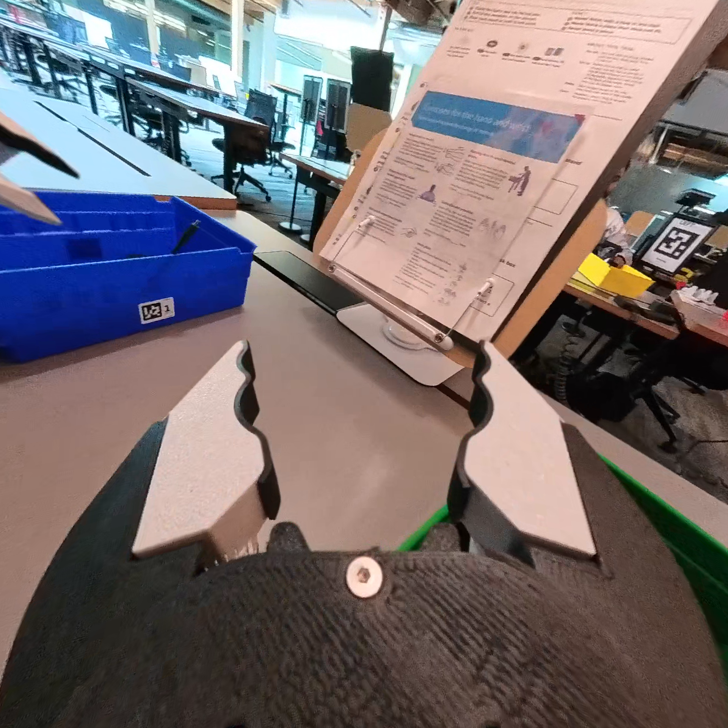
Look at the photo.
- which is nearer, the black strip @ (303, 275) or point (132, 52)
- The black strip @ (303, 275).
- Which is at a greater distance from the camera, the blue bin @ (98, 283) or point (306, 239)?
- Point (306, 239).
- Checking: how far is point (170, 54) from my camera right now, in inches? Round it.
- Roughly 188 inches.
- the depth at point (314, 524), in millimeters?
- Roughly 266 millimeters.
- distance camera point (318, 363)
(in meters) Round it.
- Roughly 0.44 meters.
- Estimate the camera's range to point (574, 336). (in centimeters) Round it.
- Roughly 290 centimeters.
